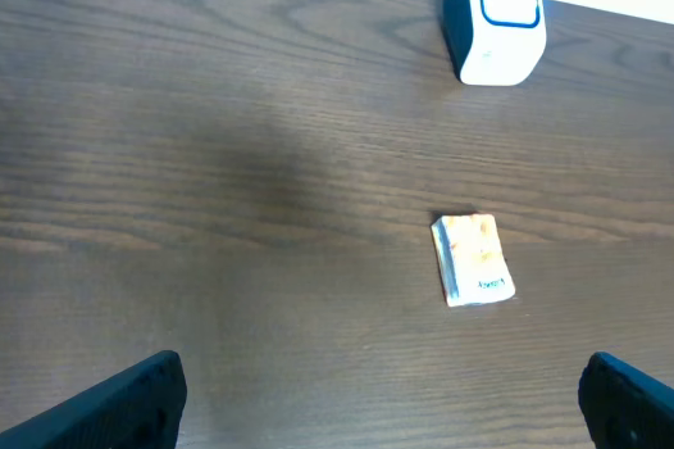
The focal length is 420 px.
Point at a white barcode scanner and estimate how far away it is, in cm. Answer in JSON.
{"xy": [495, 23], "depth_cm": 40.6}
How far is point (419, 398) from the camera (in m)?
0.317
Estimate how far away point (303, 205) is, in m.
0.348
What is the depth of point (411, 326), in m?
0.337
